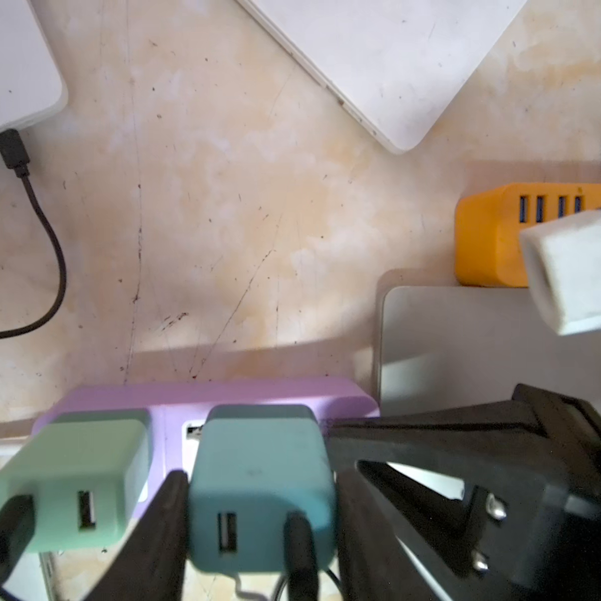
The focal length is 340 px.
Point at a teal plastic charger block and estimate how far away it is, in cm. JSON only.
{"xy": [82, 466], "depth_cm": 10.6}
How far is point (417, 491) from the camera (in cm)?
14.8
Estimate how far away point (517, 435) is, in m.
0.12
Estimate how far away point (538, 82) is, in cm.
19.8
